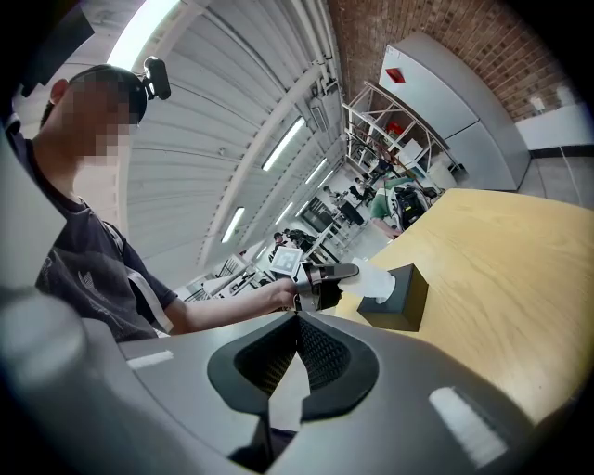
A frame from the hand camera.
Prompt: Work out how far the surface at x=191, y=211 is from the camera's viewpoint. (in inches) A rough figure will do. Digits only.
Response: 87

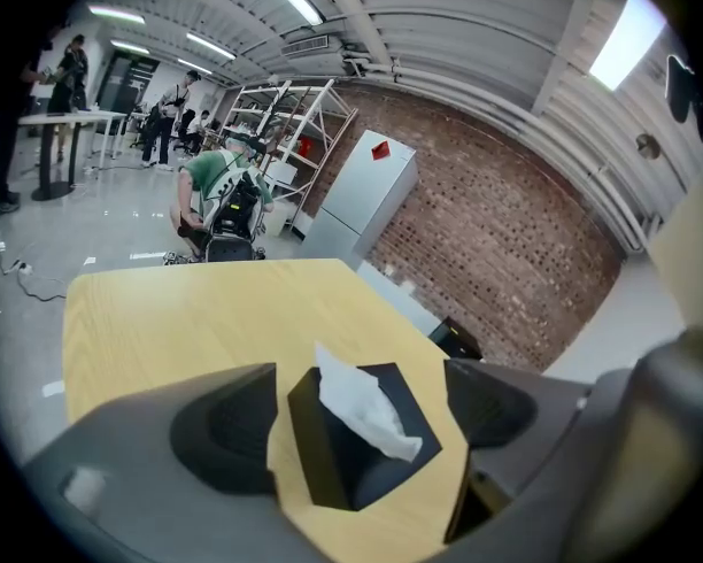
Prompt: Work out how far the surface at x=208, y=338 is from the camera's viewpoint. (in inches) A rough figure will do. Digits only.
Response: 7

